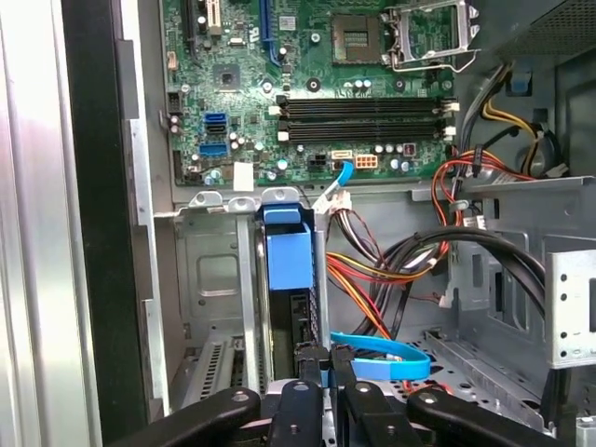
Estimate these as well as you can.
(1) Relative to the camera, is the spot at pixel (362,63) farther off than the spot at pixel (137,348)? (yes/no)
Solution: Yes.
(2) Camera-to-spot at pixel (20,38) range? Report lengths in mm.
Solution: 298
(3) quick q: the spot at pixel (503,168) farther from cam than the spot at pixel (78,88)? (yes/no)
Solution: Yes.
(4) Find the distance between the spot at pixel (172,192) and the camera. Report lengths in mm.
Solution: 303
(5) please estimate depth for the spot at pixel (490,315)
Report lengths in mm.
Solution: 294
